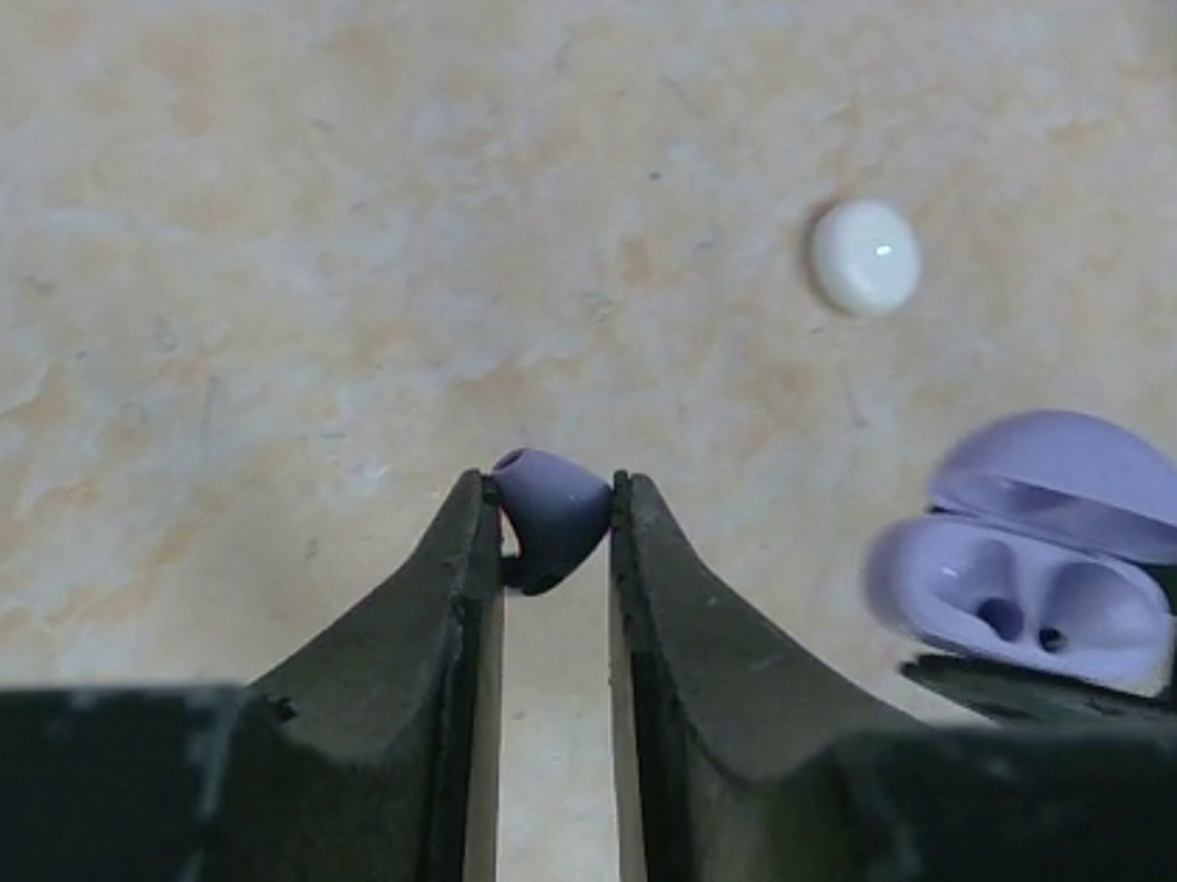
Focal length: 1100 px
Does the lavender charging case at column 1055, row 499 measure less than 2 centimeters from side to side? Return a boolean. False
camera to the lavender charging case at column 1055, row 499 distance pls I'd estimate 6.6 inches.
